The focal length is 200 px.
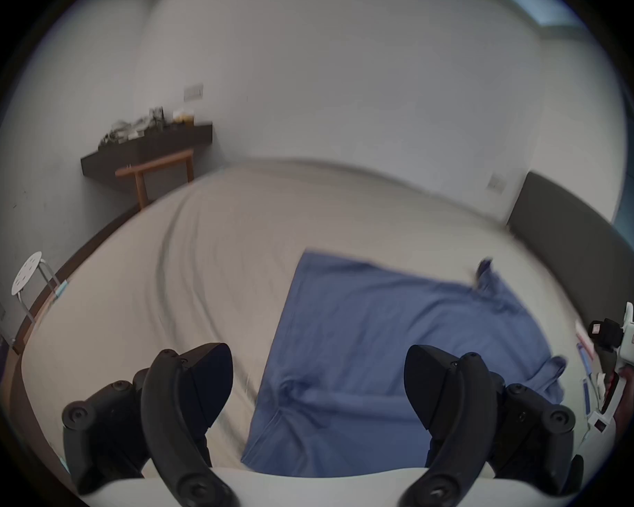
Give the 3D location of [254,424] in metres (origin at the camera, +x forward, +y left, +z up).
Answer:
(0.160, 0.072, -0.194)

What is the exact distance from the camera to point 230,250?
0.397m

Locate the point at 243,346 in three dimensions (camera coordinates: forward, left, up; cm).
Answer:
(24.0, 10.3, -12.8)

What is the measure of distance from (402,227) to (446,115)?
91.4 centimetres

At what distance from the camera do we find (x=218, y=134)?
1.068m

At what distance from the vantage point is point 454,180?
1.033 metres

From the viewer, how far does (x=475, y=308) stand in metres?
0.353

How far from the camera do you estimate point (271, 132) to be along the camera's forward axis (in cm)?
104.6

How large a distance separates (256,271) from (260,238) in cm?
11.2

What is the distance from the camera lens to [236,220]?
0.500 meters

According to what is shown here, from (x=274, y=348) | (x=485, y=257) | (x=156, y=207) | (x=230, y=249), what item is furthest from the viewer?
(x=485, y=257)

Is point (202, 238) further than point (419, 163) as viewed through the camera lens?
No

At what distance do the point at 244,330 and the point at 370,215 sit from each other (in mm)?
536

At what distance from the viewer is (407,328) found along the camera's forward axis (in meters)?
0.299

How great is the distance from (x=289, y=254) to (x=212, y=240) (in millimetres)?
188

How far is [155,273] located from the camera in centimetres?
30.4

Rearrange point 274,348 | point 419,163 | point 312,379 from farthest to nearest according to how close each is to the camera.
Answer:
point 419,163
point 274,348
point 312,379

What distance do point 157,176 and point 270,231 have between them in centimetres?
119.2

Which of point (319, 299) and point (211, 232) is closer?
point (319, 299)

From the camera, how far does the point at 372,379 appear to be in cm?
22.5

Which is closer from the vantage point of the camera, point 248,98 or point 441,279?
point 441,279

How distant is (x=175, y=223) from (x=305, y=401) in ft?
1.731

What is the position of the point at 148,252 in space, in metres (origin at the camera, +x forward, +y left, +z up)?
(0.347, 0.390, 0.005)
